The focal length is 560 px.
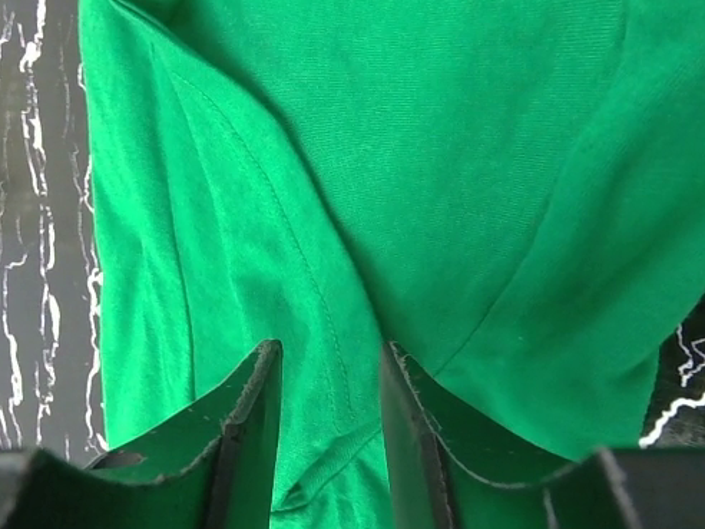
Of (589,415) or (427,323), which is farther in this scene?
(427,323)

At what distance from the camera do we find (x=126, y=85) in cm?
21.4

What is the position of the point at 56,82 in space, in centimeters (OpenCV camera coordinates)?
(-14.2, -8.8, 26.6)

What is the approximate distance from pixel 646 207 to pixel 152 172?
17.3 centimetres

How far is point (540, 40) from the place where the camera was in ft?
0.412

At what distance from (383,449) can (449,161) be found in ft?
0.291

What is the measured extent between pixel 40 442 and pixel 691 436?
36.9 cm

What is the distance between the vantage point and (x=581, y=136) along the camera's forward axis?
0.395 feet

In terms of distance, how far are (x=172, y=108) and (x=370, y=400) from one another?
5.04 inches

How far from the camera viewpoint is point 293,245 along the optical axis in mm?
177

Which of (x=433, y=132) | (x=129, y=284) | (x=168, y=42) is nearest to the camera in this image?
(x=433, y=132)

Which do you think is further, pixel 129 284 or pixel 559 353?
pixel 129 284

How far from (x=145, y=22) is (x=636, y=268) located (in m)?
0.161

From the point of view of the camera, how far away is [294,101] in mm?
174

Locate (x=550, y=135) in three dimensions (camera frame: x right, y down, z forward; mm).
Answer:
(44, -29, 128)

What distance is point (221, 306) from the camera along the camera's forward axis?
0.695 ft

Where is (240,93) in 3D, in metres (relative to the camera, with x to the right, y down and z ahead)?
(-0.036, -0.054, 0.178)

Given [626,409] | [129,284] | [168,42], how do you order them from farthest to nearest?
[129,284] → [168,42] → [626,409]

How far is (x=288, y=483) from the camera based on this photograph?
18.8 cm

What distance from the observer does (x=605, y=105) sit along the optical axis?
0.116 meters

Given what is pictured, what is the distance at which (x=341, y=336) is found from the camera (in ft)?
0.556

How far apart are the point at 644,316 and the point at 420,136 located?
0.070 meters

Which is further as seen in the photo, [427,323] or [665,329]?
[427,323]
